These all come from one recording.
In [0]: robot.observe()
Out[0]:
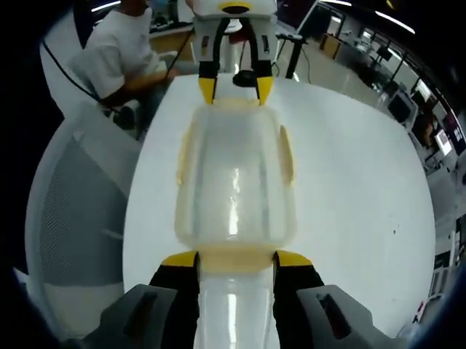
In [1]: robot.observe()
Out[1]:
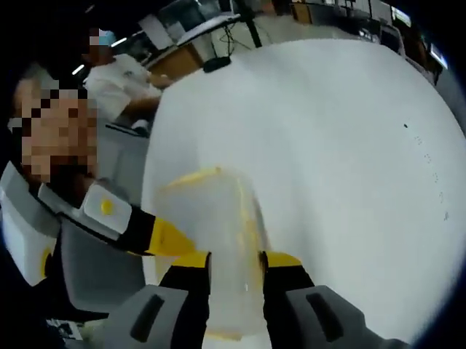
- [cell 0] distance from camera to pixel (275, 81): 39 centimeters
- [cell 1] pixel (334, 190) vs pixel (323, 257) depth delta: 3 centimeters
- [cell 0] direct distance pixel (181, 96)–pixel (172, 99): 3 centimeters
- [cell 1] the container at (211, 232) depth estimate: 22 centimeters
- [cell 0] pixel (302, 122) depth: 32 centimeters
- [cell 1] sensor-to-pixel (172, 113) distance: 38 centimeters
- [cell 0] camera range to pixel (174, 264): 8 centimeters
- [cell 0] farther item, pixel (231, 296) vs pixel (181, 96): pixel (181, 96)
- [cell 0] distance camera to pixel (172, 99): 33 centimeters
